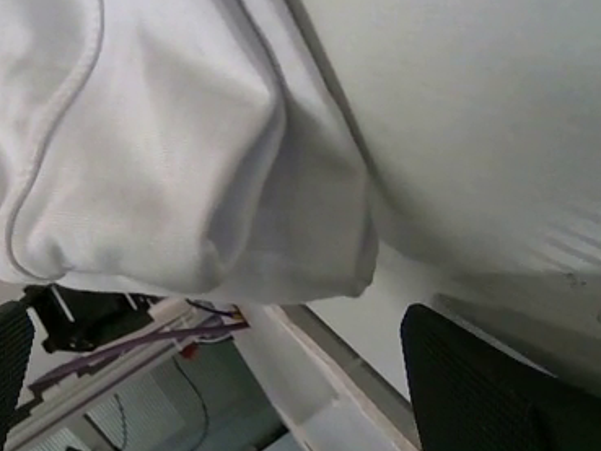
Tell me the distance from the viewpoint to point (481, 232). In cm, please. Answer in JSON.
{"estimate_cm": 10.6}
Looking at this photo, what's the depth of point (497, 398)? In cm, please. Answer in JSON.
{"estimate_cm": 9.9}
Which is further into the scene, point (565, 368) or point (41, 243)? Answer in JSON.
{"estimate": "point (41, 243)"}
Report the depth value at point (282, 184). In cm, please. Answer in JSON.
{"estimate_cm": 14.2}
